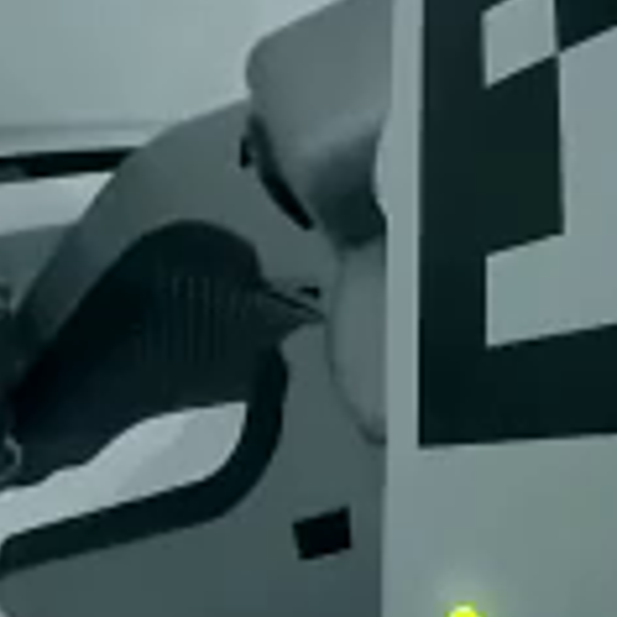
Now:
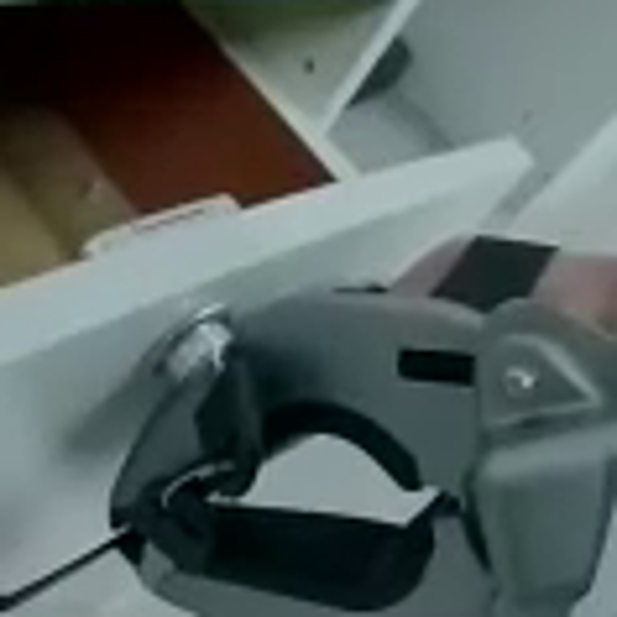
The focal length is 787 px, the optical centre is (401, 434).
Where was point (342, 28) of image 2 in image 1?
hidden
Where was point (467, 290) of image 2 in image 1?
moved
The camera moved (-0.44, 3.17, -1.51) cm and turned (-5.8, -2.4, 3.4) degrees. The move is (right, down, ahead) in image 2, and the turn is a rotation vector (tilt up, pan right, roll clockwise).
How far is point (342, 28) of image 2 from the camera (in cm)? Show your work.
Match in image 1: hidden, so can't triangulate
Estimated depth ≈ 26.9 cm
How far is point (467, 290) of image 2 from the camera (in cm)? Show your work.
Match in image 1: it moved, so can't triangulate
Estimated depth ≈ 16.1 cm
